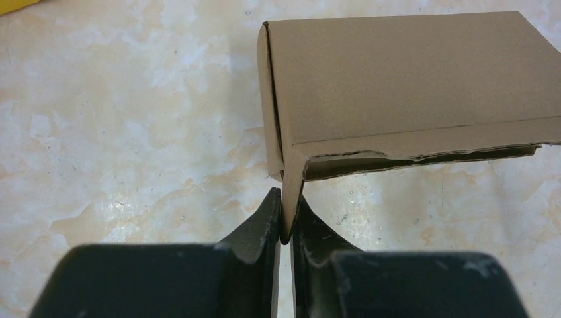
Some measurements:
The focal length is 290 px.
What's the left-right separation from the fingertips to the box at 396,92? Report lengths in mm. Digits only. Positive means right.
57
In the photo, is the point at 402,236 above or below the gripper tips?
below
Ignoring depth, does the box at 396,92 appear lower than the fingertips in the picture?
no
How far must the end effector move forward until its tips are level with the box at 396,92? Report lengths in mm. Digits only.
38
